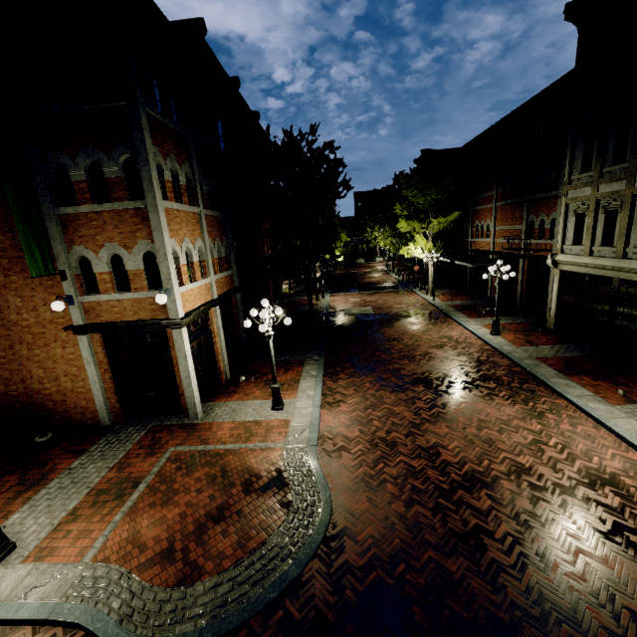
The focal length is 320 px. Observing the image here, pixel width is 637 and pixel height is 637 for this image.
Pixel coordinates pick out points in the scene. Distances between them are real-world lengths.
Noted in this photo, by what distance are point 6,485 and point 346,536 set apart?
8629 millimetres

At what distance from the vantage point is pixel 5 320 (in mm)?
9773

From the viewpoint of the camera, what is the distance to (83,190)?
8.77 m

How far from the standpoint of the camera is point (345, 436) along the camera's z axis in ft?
29.7

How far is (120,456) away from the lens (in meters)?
8.74

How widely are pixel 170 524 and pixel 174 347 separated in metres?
4.89

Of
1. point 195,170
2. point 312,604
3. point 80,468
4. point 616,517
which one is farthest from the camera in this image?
point 195,170

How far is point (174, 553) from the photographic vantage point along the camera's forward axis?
593cm

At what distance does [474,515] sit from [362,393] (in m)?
5.45

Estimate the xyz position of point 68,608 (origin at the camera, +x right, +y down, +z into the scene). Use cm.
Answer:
(-397, 460, 505)

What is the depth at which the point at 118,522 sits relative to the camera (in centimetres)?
662

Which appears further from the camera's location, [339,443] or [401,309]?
[401,309]

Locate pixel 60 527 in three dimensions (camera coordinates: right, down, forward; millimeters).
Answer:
(-5385, 4348, 6641)

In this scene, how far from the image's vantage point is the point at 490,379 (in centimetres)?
1166

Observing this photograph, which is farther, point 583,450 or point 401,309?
point 401,309

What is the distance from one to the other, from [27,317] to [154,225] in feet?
16.8

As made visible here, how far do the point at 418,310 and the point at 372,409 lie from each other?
13736 mm

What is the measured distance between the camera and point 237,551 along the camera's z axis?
591 cm

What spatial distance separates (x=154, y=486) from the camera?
758cm

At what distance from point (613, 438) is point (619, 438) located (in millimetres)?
116

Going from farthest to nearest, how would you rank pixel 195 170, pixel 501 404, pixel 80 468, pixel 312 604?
pixel 195 170
pixel 501 404
pixel 80 468
pixel 312 604

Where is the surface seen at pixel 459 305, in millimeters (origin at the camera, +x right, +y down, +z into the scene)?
(9928, -947, 22453)

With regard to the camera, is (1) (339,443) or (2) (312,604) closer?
(2) (312,604)
